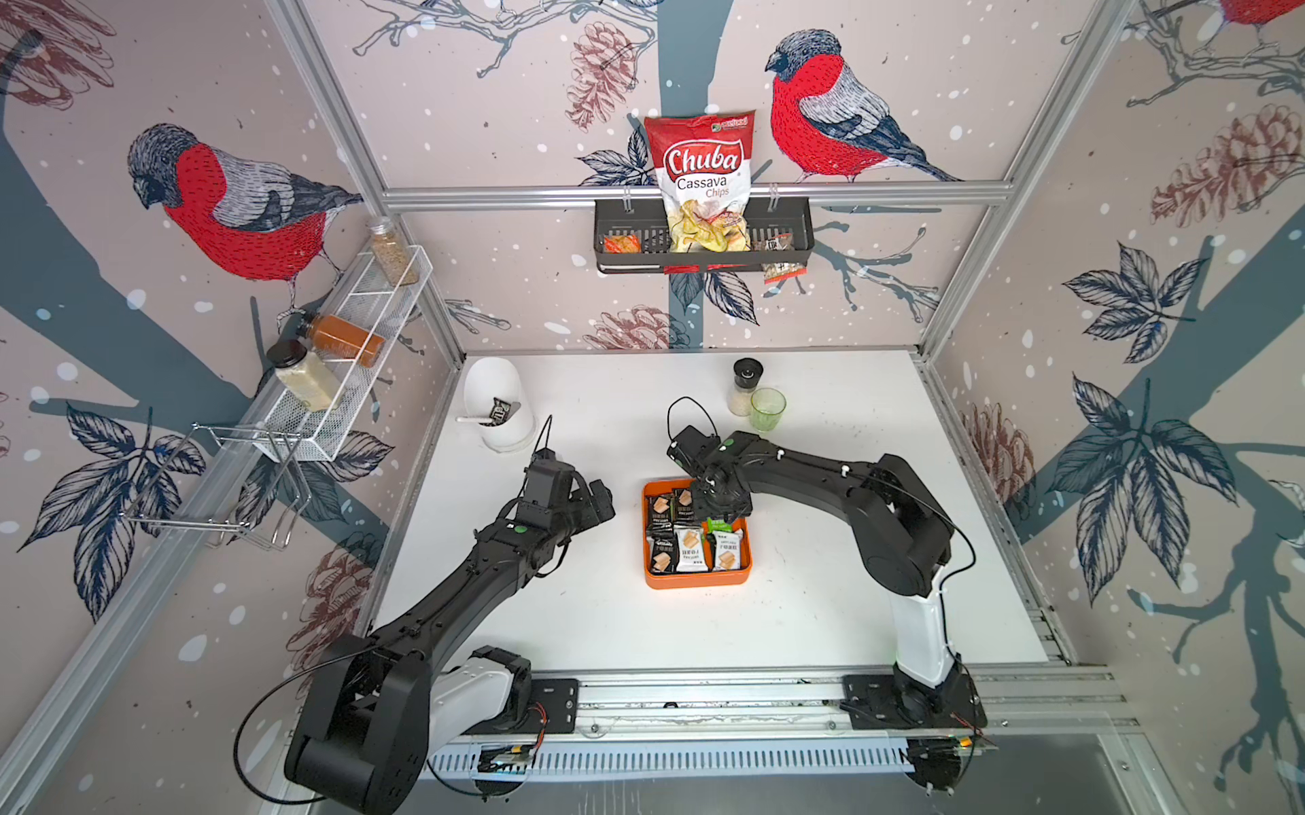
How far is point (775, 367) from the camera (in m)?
1.19
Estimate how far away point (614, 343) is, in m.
1.26
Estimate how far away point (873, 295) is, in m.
1.18
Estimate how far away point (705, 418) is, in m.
0.85
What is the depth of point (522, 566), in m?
0.59
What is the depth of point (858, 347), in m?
1.27
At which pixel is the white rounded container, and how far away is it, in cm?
(494, 396), 105.9 cm
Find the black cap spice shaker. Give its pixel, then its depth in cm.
(748, 373), 103.1 cm
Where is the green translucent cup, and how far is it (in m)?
(767, 405), 1.073 m
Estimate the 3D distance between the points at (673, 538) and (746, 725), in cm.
29.6
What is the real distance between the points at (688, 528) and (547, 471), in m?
0.34
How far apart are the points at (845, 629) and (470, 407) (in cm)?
79.7
